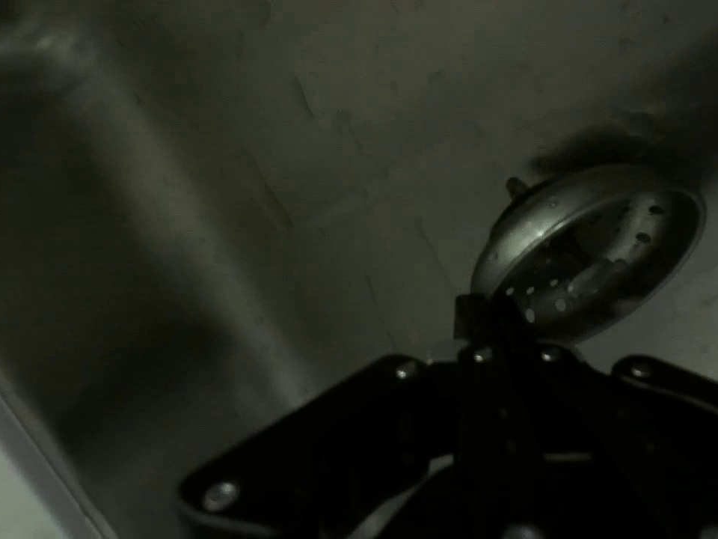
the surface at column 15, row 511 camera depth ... 0.278 m
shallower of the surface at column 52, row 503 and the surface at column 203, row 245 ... the surface at column 52, row 503
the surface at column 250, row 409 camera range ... 0.330 m
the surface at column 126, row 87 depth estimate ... 0.297 m
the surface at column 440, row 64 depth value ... 0.217 m
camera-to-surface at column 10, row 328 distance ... 0.266 m
